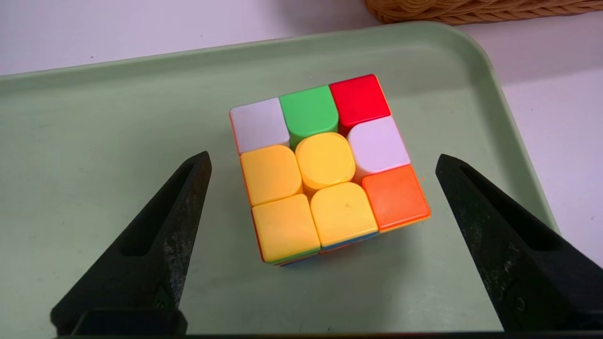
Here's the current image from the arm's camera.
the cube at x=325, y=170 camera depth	4 in.
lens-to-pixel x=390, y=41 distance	7 in.
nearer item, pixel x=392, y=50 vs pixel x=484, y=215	Pixel x=484, y=215.
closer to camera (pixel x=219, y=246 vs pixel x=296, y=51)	Pixel x=219, y=246.
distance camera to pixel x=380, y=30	7 in.
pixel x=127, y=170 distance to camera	6 in.
